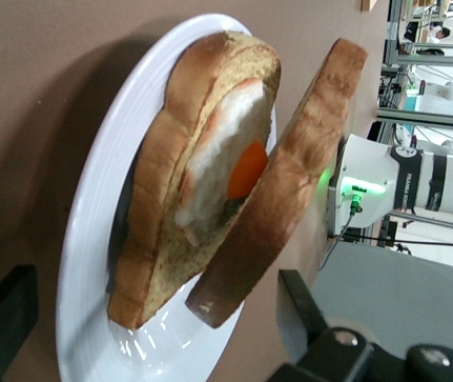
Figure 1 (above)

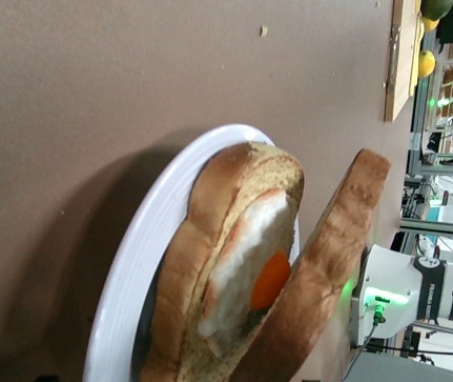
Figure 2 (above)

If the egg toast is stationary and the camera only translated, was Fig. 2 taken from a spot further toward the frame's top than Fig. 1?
Yes
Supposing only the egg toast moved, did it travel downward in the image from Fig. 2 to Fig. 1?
No
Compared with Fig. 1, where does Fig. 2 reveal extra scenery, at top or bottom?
Top
